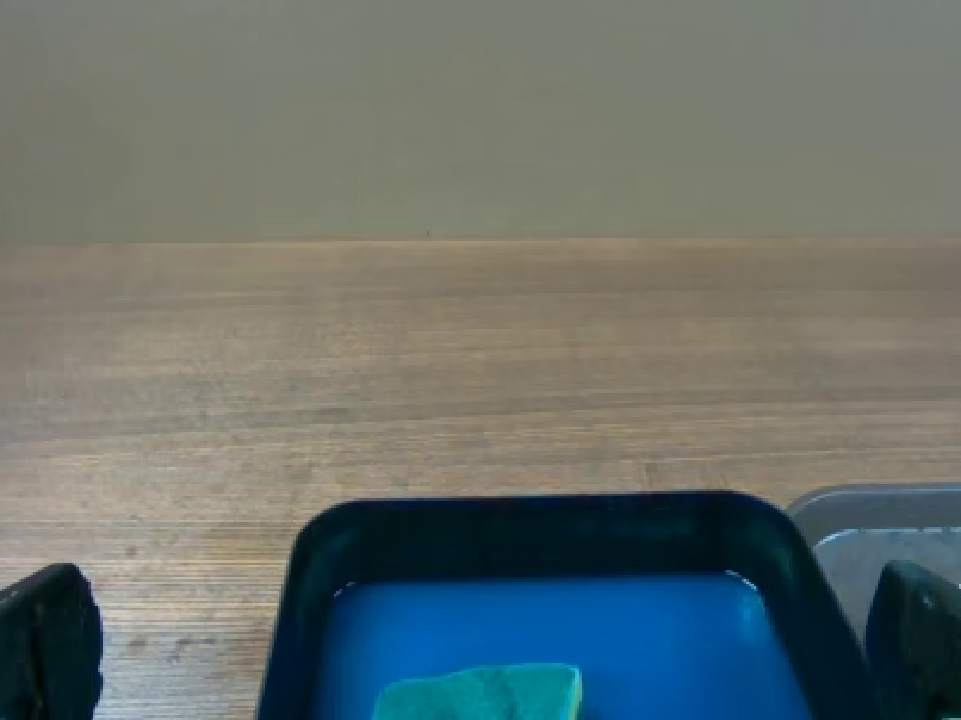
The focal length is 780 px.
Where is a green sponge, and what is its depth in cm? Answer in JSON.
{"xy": [492, 711], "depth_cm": 23.3}
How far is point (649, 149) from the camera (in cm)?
59.0
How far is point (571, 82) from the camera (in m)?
0.563
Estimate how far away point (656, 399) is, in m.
0.429
